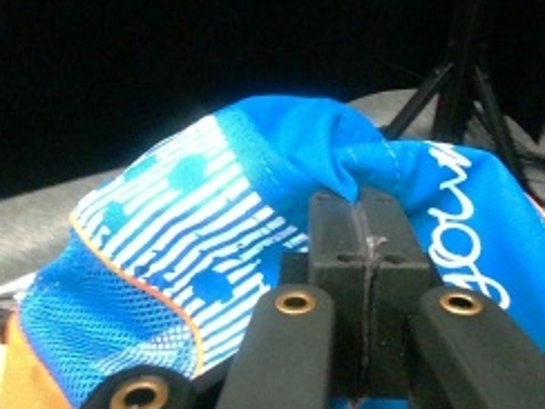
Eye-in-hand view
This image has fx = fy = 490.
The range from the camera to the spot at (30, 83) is 104.2 cm.
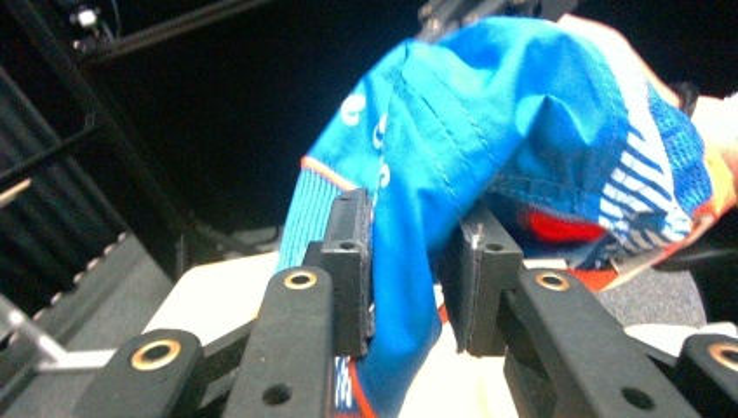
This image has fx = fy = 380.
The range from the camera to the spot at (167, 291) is 174.1 cm.
